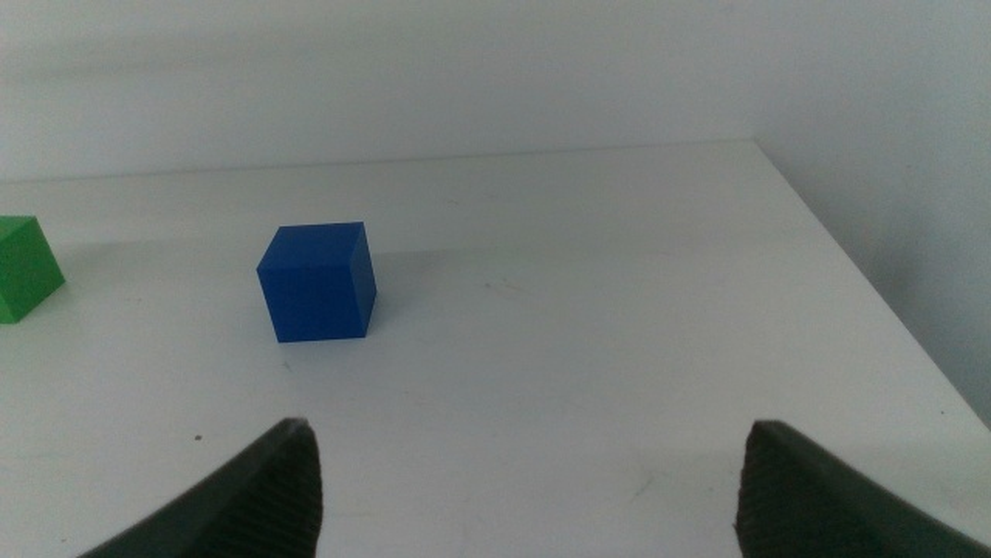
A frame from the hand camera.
### How far would my fingertips travel in a straight line to get to the blue cube, in centimeters?
29.0 cm

